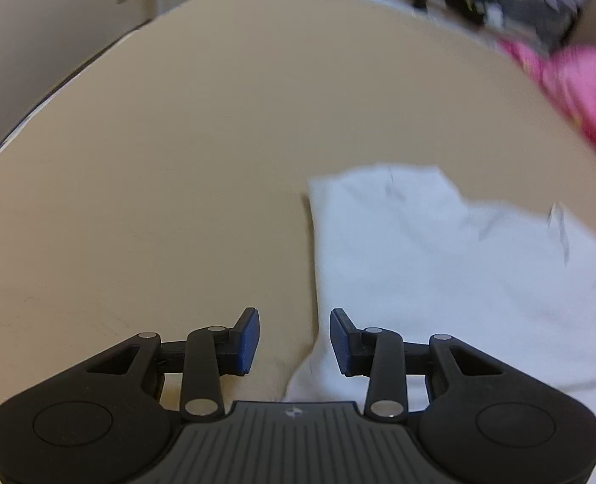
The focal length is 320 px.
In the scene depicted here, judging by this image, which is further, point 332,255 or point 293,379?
point 332,255

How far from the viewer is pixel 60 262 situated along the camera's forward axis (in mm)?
192

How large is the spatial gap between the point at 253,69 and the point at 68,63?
57.26 inches

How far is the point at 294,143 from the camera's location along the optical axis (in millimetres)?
306

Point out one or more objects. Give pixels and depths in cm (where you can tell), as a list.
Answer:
- white garment (454,278): 22.3 cm
- tan table (178,147): 27.7 cm
- pink garment (594,100)

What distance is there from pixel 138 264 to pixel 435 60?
2.315 ft

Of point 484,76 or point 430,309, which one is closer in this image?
point 430,309

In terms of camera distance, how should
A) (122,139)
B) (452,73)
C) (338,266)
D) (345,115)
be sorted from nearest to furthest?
(338,266), (122,139), (345,115), (452,73)

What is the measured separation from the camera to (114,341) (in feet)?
0.57

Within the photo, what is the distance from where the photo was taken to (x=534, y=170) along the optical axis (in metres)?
0.40

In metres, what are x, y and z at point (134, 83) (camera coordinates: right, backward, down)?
(-0.215, -0.334, -0.206)

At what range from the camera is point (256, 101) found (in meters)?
0.34

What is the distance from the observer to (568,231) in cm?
30.1

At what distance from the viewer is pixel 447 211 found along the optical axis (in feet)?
0.88

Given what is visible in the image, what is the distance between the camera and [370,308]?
203 mm

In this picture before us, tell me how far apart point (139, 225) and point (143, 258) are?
0.100 feet

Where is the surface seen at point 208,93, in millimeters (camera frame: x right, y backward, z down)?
(-107, -338, -177)

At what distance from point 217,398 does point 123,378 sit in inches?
0.99
